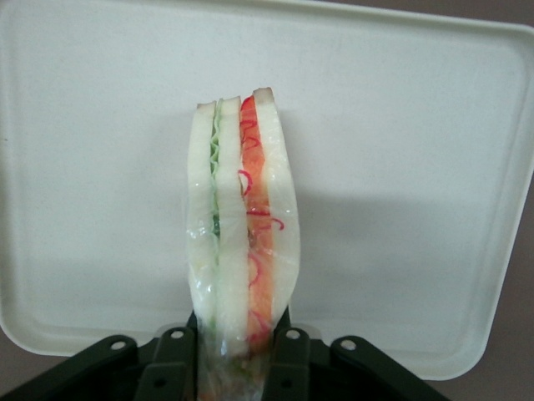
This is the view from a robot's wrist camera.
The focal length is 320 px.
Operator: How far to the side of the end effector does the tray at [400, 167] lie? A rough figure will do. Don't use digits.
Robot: Right by eleven centimetres.
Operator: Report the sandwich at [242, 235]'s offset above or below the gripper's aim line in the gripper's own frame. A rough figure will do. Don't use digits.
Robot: Up by five centimetres.
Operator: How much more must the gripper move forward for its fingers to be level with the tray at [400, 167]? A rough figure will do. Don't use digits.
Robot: Eight centimetres.
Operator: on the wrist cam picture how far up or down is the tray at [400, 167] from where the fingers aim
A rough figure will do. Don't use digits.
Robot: Up by seven centimetres.
